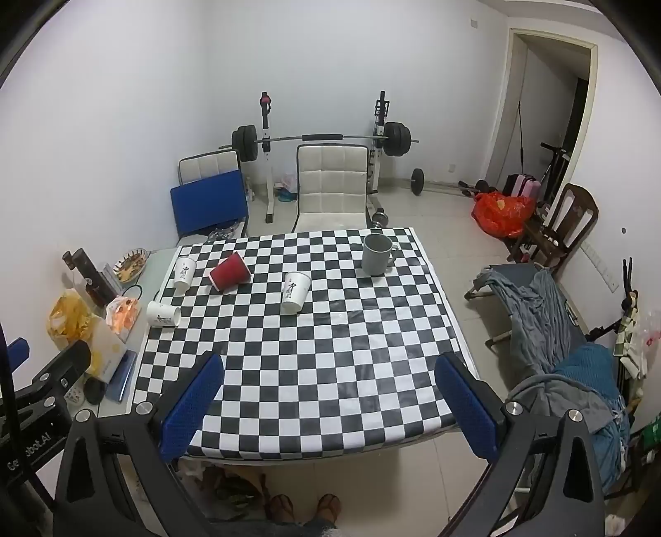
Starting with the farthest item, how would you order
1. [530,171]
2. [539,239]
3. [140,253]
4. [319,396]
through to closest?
1. [530,171]
2. [539,239]
3. [140,253]
4. [319,396]

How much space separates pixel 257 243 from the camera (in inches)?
34.28

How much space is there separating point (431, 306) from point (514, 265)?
1.33m

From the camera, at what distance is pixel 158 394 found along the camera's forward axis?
0.49 metres

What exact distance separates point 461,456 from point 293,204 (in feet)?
7.94

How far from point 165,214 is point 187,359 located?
1024mm

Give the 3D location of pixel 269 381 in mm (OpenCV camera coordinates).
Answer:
(-138, 235, 546)

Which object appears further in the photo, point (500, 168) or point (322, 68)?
point (500, 168)

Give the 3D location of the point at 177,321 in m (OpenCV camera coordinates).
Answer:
(-0.432, 0.121, 0.630)

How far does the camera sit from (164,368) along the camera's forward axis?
54.2cm

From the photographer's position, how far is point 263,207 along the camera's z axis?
2.37 m

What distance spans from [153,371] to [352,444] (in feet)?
1.75

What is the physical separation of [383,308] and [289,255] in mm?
349

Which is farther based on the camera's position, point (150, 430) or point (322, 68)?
point (322, 68)

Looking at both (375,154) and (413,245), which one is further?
(375,154)

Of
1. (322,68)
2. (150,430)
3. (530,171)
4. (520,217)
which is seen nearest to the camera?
(150,430)

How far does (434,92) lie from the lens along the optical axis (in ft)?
6.22

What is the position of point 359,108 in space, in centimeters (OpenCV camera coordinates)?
(28.8, -162.3, 201.9)

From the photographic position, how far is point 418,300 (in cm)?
71.3

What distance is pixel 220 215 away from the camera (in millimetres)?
1419

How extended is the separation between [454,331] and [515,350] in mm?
855

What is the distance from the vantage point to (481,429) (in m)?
0.07

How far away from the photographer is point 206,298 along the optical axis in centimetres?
70.1
